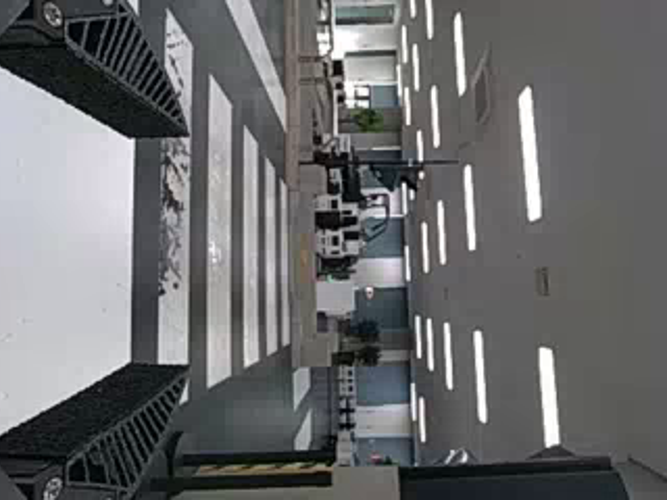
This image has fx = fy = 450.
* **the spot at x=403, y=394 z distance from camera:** 14057 mm
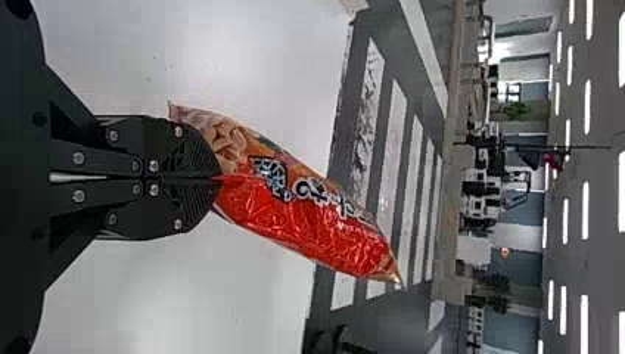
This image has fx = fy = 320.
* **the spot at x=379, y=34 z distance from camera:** 2932 mm
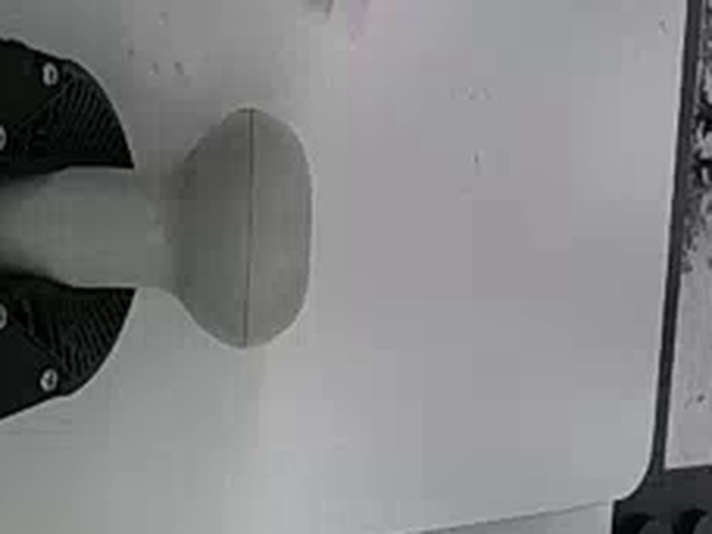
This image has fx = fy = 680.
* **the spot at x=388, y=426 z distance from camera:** 309 mm
